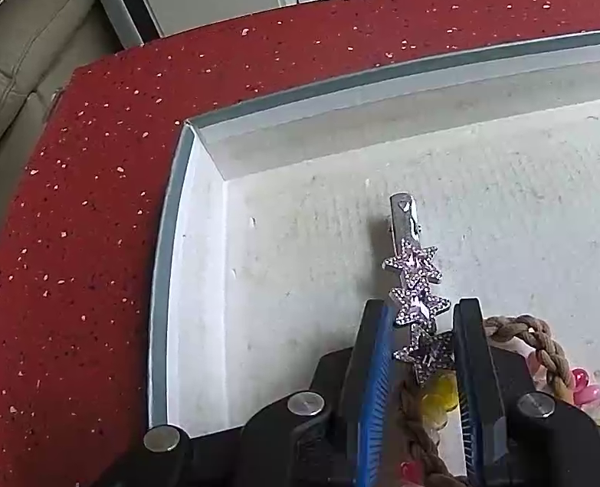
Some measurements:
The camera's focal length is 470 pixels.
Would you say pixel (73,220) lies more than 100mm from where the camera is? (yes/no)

yes

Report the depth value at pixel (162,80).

around 26.6cm

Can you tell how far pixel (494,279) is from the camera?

around 14.0cm

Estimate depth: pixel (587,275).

around 12.9cm

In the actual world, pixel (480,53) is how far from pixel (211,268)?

around 12.4cm

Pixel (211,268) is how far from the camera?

around 16.9cm

